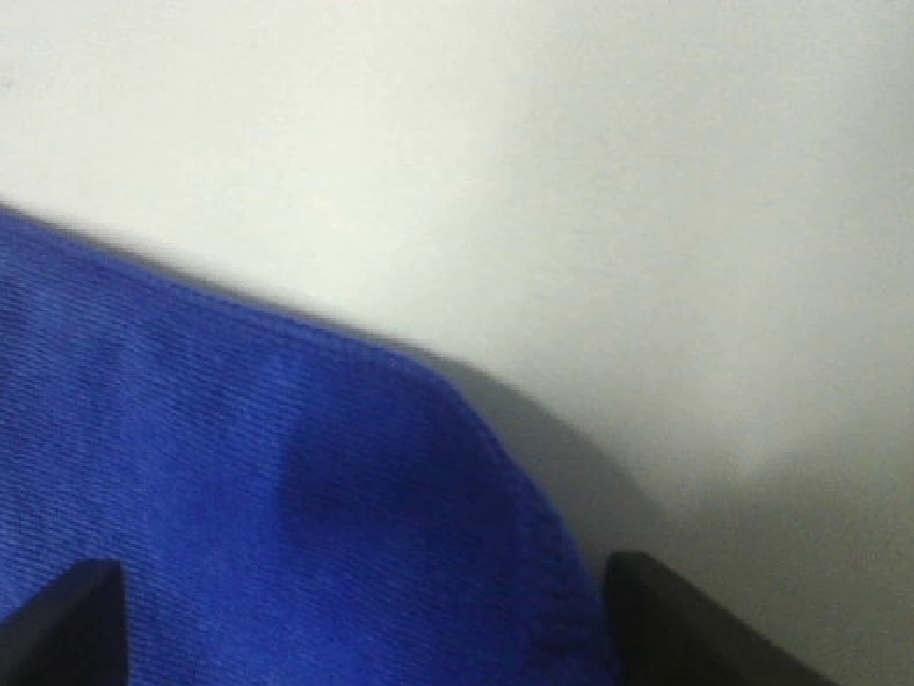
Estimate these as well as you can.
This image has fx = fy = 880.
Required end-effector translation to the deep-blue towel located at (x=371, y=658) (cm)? right by 0.2; down by 1.9; forward by 1.6
